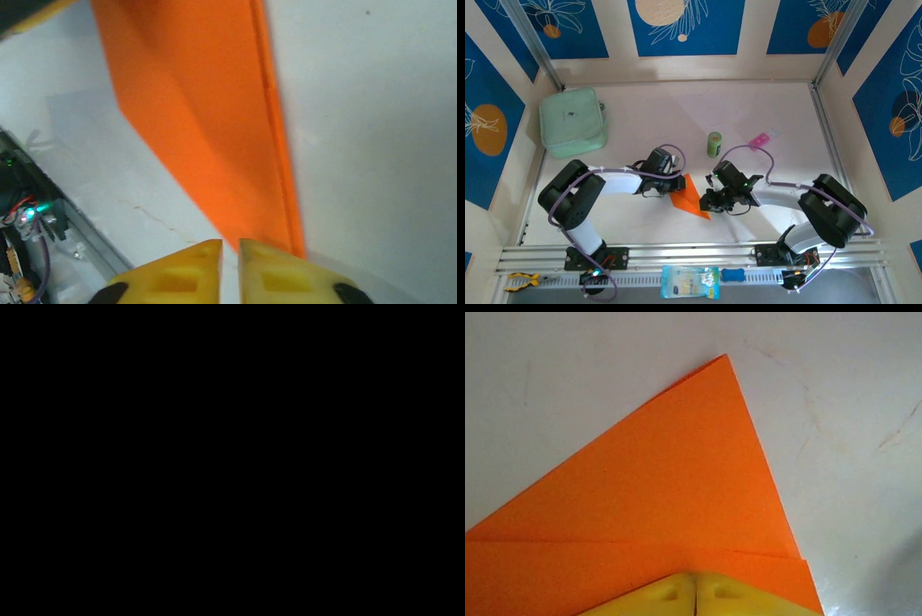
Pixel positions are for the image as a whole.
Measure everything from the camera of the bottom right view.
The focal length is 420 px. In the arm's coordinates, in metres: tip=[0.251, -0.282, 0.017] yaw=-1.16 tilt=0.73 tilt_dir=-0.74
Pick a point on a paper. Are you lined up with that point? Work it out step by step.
Paper: pixel (667, 481)
Going straight down, the gripper lands at: (689, 589)
Error right in the picture ≈ -0.007 m
Error up in the picture ≈ 0.027 m
Picture right, in the arm's axes = (cos(yaw), sin(yaw)) = (cos(-1.16), sin(-1.16)) = (0.399, -0.917)
Picture up, in the arm's axes = (-sin(yaw), cos(yaw)) = (0.917, 0.399)
Move = error right · picture right + error up · picture up = -0.007 · (0.399, -0.917) + 0.027 · (0.917, 0.399) = (0.022, 0.017) m
Target = tip + move = (0.251, -0.282) + (0.022, 0.017) = (0.273, -0.265) m
Length of the move = √(0.022² + 0.017²) = 0.028 m
Lined up (within 0.02 m)? 0.028 ≥ 0.02, so no
